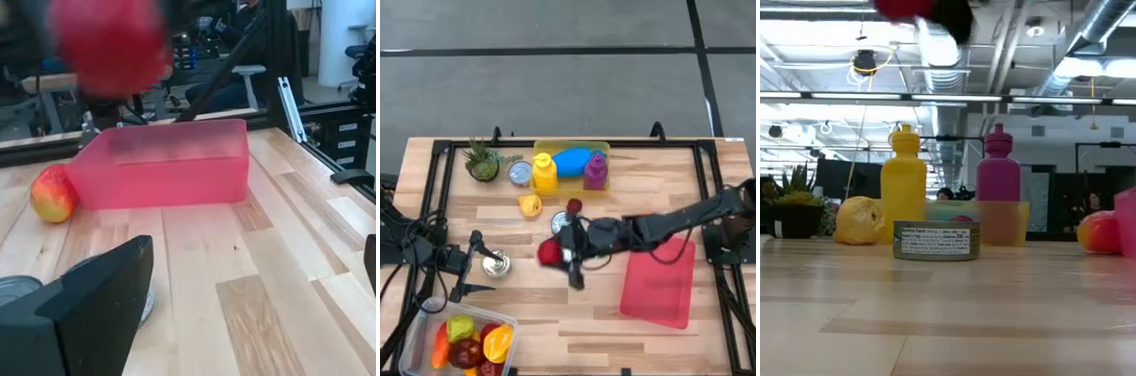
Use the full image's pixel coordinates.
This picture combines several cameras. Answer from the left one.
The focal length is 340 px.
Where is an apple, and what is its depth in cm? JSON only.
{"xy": [51, 195], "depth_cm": 42.9}
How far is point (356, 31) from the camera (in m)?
3.700
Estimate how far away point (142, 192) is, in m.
0.463
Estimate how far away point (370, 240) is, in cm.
10.6
